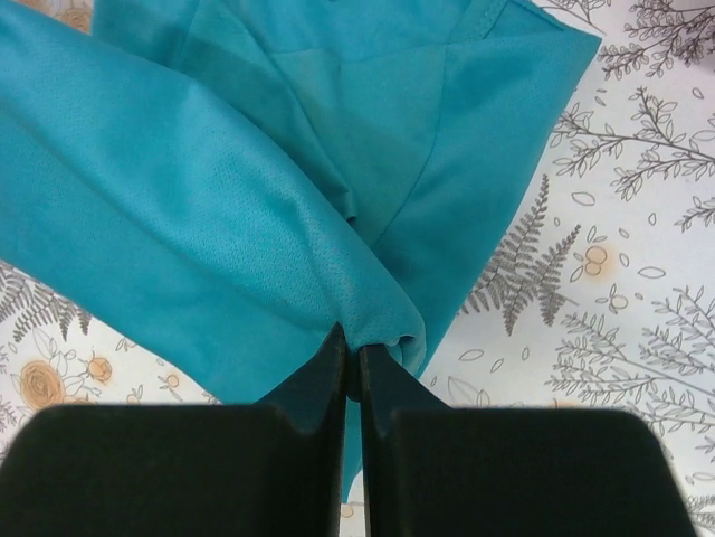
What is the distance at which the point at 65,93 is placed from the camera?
0.532 ft

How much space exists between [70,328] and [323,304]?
0.234m

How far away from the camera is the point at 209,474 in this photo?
0.031 m

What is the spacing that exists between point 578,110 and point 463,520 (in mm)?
211

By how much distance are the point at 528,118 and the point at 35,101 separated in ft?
0.650

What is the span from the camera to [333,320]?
0.145m

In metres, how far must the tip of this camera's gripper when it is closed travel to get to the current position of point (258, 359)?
0.090

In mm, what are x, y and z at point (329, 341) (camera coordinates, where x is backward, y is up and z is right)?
(-121, -19, -8)

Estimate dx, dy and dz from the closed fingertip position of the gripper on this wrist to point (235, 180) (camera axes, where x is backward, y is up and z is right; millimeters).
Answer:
(-3, 51, -41)

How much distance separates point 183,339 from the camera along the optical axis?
23.9 centimetres

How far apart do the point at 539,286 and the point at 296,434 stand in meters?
0.192

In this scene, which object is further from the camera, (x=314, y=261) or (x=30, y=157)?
(x=30, y=157)

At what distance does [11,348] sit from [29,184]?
0.158m

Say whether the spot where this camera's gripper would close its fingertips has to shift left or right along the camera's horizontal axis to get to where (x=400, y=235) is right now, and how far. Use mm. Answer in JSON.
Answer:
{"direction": "right", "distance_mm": 22}

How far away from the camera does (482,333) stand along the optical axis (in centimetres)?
22.1

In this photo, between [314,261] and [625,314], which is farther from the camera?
[625,314]

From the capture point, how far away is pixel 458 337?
22.4 centimetres

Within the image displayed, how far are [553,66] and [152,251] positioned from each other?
0.205 metres

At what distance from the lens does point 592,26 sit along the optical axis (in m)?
0.191

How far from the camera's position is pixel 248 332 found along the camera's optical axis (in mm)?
221

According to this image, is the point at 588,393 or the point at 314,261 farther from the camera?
the point at 588,393

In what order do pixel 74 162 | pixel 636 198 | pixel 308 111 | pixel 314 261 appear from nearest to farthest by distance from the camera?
pixel 314 261
pixel 74 162
pixel 636 198
pixel 308 111

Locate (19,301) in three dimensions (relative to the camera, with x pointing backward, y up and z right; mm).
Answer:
(-302, -19, -236)

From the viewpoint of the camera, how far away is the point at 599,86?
0.633 feet

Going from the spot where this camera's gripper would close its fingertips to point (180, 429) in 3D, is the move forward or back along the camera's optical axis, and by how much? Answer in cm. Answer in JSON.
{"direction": "back", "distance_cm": 11.6}

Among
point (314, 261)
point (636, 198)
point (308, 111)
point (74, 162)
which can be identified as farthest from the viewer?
point (308, 111)

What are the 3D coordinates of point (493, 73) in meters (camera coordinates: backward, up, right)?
(-0.193, 0.089, 0.060)
